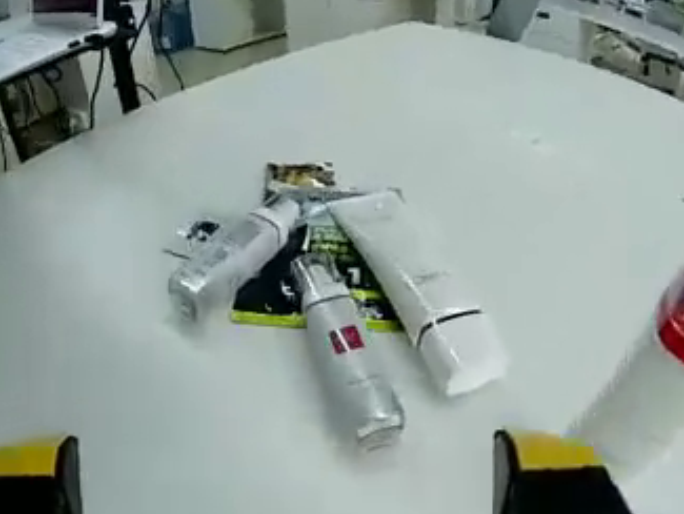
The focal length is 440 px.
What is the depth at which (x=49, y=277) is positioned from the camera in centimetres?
29.3

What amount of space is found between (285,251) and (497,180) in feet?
0.745

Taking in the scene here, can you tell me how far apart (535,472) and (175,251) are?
0.294 meters

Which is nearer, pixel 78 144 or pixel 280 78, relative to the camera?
pixel 78 144

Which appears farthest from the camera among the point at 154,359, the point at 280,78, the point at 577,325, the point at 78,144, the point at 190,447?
the point at 280,78

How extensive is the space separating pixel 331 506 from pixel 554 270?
0.767 ft

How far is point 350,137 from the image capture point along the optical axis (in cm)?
47.3

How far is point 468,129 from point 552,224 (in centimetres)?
19.3

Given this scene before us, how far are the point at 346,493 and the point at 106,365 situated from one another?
160 mm

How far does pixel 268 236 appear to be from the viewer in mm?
295

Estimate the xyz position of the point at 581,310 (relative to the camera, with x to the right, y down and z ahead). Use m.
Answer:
(0.171, 0.038, 0.280)

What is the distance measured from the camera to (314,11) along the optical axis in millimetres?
2656

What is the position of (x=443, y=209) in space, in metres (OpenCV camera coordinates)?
(0.087, -0.040, 0.370)

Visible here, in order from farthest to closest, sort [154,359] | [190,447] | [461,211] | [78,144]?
[78,144]
[461,211]
[154,359]
[190,447]

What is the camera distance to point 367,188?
15.39 inches

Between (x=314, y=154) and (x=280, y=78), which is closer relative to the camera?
(x=314, y=154)

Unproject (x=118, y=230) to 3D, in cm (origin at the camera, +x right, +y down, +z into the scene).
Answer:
(-18.8, -2.2, 34.1)

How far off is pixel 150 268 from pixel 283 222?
4.14 inches

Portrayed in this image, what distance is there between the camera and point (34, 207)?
0.369 m

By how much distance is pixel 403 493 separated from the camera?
0.189m

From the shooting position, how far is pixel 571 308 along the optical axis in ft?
0.925

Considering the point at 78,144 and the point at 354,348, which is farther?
the point at 78,144

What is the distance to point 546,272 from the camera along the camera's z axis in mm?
310
